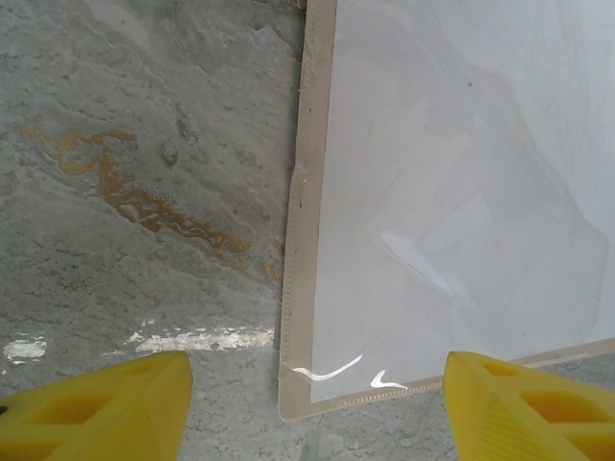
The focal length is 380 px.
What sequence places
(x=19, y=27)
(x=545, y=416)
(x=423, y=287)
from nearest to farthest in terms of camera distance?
(x=545, y=416)
(x=19, y=27)
(x=423, y=287)

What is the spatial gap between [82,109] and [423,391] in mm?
175

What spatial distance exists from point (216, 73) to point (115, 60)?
28mm

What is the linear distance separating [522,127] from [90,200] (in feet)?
0.568

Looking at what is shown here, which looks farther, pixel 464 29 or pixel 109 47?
pixel 464 29

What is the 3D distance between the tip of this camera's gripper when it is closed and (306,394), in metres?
0.065

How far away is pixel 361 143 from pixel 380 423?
124 millimetres

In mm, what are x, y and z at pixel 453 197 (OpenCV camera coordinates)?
(60, -14, 160)

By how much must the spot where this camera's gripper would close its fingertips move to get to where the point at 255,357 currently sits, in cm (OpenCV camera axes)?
(-2.2, 1.2, 4.6)

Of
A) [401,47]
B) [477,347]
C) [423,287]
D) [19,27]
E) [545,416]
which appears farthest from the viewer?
[477,347]

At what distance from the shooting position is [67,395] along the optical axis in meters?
0.070

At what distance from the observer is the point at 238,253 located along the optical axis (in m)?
0.129

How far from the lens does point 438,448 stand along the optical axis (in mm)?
188

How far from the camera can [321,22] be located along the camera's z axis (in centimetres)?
12.4

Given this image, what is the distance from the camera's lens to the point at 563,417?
6.9cm

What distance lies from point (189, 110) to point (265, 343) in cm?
8.4

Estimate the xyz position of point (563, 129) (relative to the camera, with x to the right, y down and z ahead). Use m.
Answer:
(0.120, -0.049, 0.178)

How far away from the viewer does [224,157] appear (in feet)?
0.396

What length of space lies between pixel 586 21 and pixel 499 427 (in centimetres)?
19.0

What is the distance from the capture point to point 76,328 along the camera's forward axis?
113 millimetres

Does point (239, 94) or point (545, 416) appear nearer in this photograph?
point (545, 416)

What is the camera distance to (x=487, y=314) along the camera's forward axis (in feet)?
0.598

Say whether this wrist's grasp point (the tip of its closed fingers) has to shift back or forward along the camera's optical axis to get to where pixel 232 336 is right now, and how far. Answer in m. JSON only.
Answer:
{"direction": "forward", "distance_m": 0.041}

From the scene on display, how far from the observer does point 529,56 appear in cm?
16.1

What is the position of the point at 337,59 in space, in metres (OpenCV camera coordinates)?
(0.009, -0.059, 0.128)

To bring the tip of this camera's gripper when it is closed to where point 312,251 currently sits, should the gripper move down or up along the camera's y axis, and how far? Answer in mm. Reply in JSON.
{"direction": "up", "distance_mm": 28}

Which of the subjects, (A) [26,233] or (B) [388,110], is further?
(B) [388,110]
